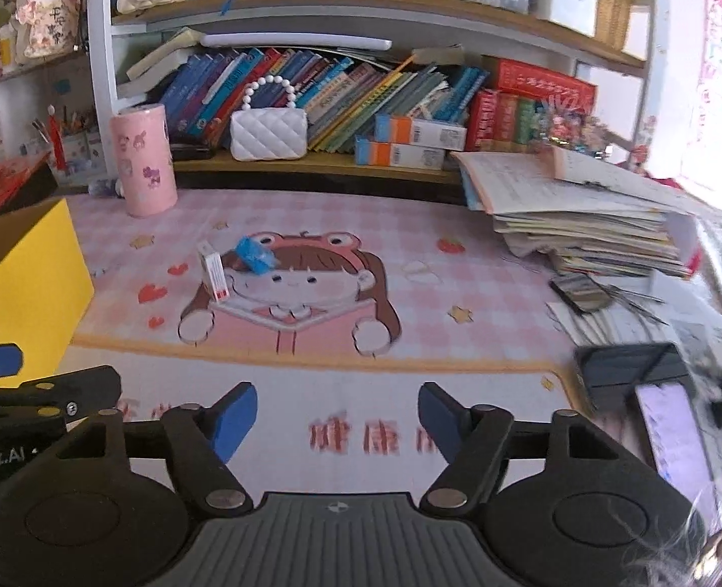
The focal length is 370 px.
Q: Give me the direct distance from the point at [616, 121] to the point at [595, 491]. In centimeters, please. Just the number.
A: 85.1
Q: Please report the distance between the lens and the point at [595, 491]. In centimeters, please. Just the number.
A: 5.2
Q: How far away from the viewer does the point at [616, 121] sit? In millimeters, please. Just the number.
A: 606
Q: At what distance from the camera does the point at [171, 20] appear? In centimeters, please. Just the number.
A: 50.2
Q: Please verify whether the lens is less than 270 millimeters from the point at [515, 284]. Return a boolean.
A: False
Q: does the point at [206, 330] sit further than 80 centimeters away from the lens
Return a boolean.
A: False
